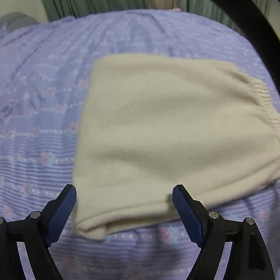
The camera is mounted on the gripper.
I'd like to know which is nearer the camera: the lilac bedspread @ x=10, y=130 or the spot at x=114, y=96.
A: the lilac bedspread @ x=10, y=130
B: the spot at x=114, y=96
B
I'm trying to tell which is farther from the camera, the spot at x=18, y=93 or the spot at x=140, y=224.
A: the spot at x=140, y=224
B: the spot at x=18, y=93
B
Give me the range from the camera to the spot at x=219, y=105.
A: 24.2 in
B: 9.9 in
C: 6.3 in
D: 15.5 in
C
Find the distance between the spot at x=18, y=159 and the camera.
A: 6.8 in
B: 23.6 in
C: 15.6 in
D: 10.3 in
A
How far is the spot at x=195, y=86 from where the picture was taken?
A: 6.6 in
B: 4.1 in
A
